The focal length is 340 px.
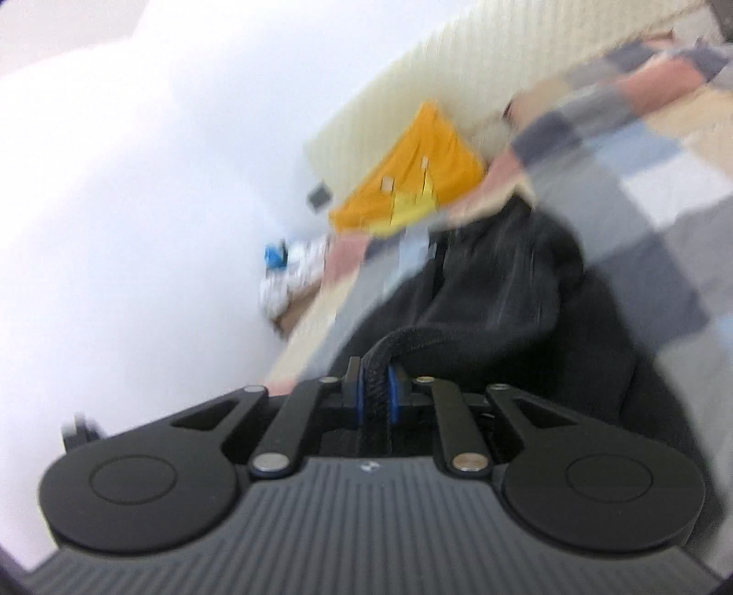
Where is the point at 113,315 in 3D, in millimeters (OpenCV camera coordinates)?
(-1025, 106, 1043)

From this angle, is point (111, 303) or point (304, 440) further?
point (111, 303)

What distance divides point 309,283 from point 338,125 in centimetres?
68.2

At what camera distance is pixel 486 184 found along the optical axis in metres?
0.861

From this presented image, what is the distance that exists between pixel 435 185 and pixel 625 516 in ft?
3.545

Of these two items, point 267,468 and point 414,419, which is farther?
point 414,419

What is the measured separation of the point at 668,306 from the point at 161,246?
64.04 inches

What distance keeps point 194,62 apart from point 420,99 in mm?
1280

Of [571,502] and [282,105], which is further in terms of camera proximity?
[282,105]

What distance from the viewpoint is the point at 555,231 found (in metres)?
0.311

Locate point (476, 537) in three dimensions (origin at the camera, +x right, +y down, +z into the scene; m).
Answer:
(0.015, 0.037, 0.039)

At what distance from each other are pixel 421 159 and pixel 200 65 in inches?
53.15

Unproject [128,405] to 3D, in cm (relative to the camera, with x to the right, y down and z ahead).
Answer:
(-91.8, 43.9, 97.1)

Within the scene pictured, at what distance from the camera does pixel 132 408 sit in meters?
0.977

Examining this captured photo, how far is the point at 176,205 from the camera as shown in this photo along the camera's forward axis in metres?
1.391

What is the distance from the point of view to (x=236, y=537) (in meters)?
0.038

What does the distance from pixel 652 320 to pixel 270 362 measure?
1.508m

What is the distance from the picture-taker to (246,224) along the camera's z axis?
169.0cm

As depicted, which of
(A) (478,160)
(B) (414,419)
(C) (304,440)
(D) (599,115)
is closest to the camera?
(C) (304,440)

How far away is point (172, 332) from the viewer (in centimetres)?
121.7

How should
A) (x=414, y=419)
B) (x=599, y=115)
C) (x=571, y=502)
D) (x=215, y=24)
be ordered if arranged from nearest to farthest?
(x=571, y=502) < (x=414, y=419) < (x=599, y=115) < (x=215, y=24)

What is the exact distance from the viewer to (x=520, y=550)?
35mm

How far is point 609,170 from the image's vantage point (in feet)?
1.629
